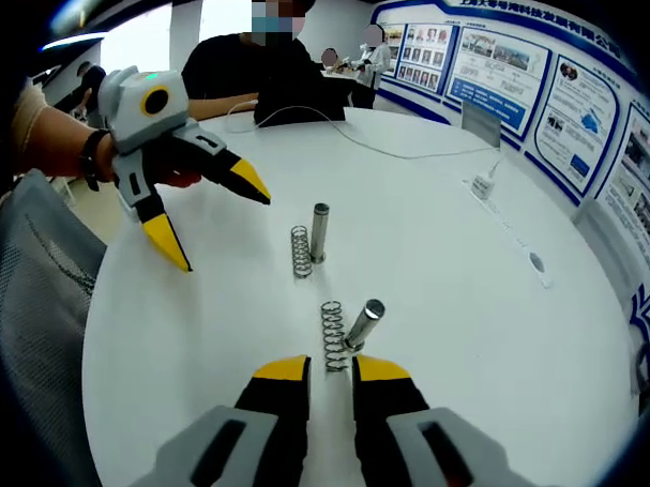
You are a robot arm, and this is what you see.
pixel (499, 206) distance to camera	13.4 in
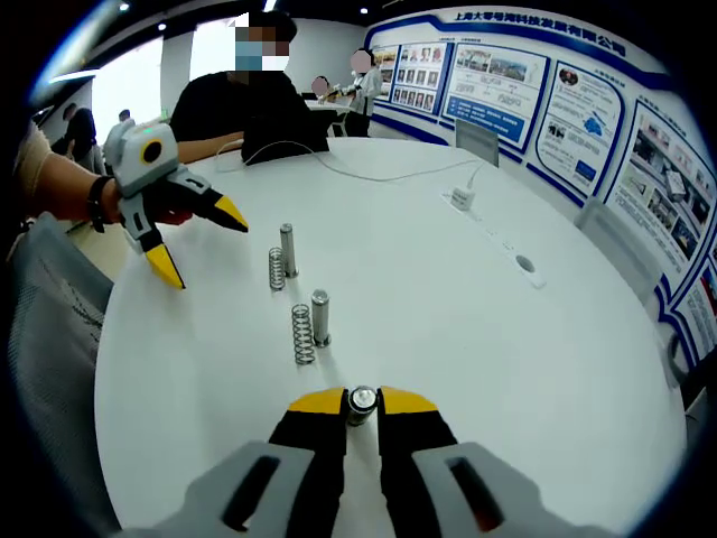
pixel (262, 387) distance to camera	6.1 in
